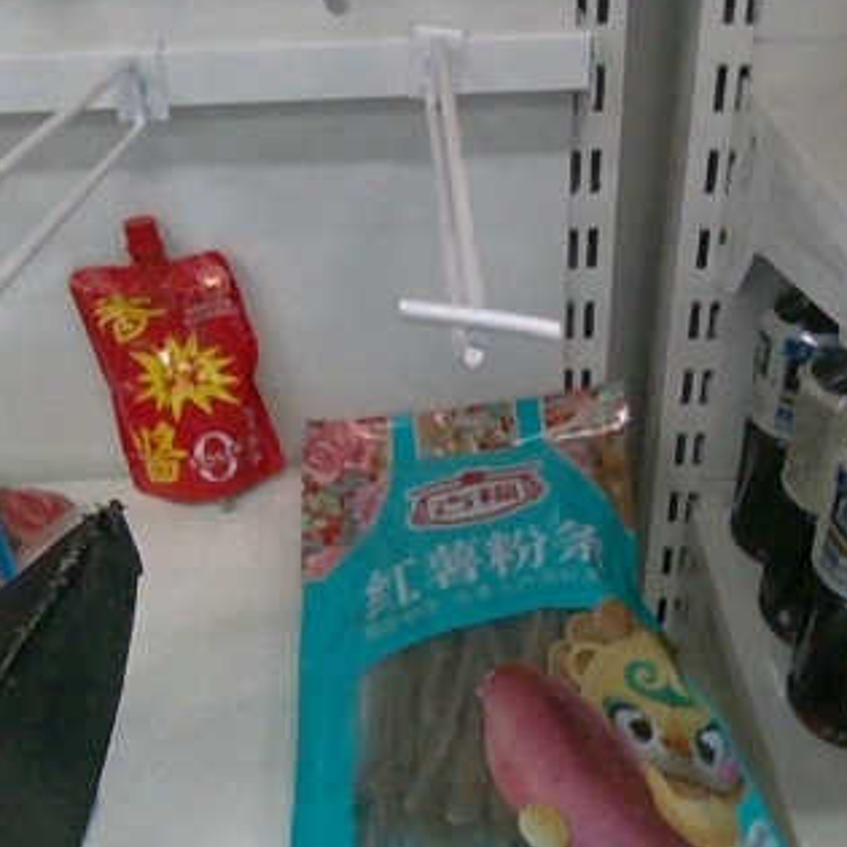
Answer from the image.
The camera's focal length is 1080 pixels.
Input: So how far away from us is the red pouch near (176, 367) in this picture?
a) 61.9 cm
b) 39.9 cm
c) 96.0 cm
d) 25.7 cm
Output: a
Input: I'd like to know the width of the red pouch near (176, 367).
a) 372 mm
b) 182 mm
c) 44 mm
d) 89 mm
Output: d
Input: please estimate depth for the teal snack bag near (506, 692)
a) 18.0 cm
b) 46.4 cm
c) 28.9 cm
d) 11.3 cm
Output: b
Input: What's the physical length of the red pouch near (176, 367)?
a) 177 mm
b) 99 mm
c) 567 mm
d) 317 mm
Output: a
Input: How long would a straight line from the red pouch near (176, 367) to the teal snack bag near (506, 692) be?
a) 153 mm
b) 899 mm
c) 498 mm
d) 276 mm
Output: d
